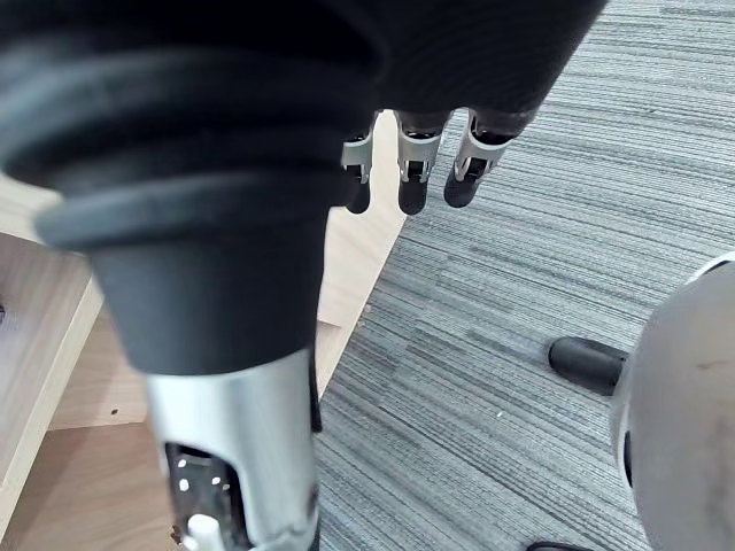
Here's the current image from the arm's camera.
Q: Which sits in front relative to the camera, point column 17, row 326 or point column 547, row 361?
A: Point column 17, row 326.
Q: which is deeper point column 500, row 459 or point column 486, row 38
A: Point column 500, row 459.
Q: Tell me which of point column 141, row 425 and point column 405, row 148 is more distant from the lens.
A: Point column 141, row 425.
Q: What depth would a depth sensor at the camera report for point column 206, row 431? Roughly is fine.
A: 5 centimetres.
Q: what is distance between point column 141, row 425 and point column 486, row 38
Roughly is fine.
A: 88 centimetres.
